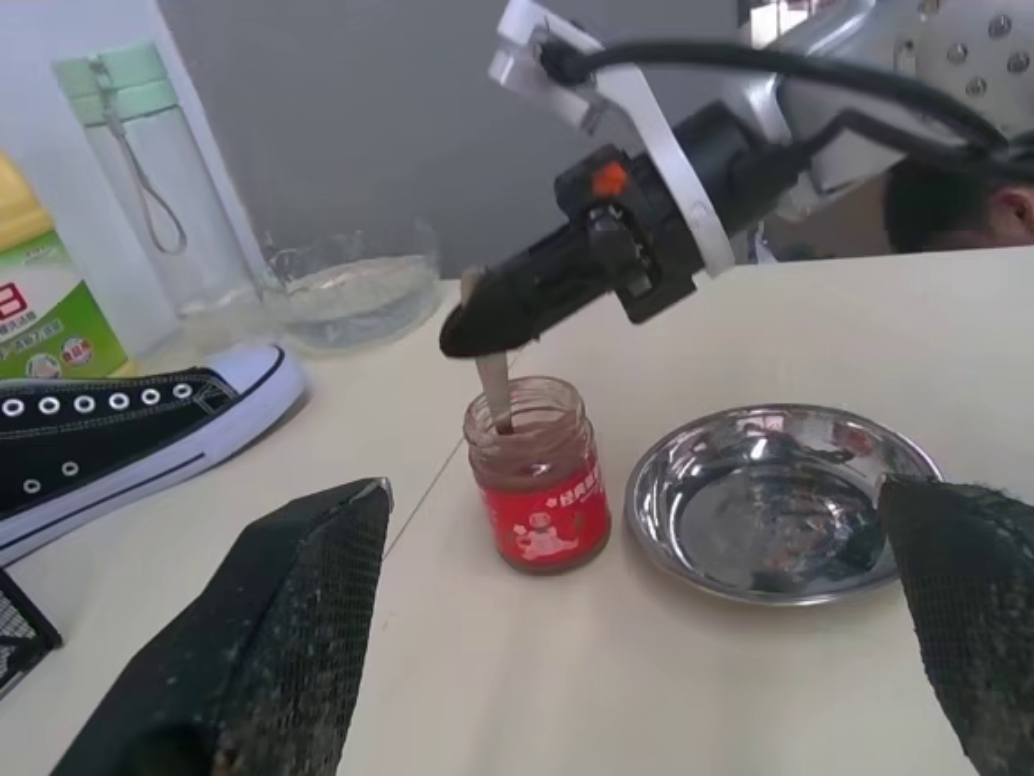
Looking at the picture, what's the actual width of the open jam? Answer in a sentence.

It measures about 53 mm.

Quick check: how far is the open jam from the spoon? Tell me briefly.

Straight line: 43 mm.

what depth is the spoon at
Tell me briefly.

315 mm from the camera.

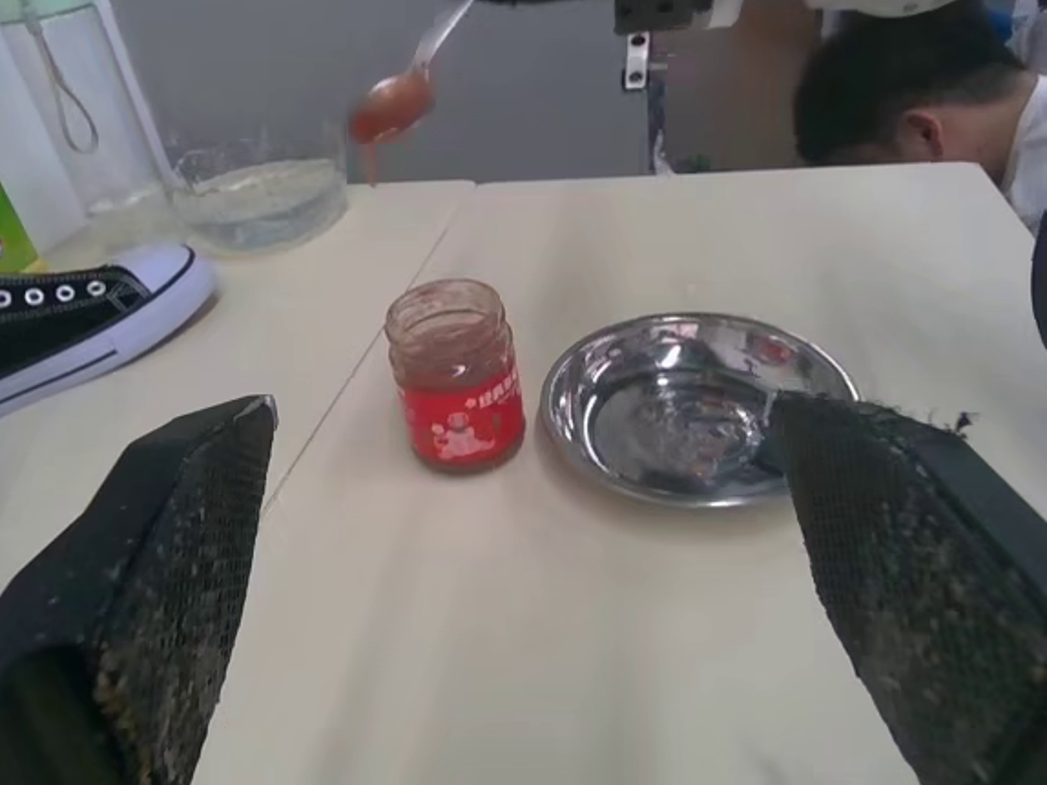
Looking at the picture, what's the actual width of the jar? Answer in a sentence.

It measures about 54 mm.

what depth is the jar at
Tell me briefly.

314 mm from the camera.

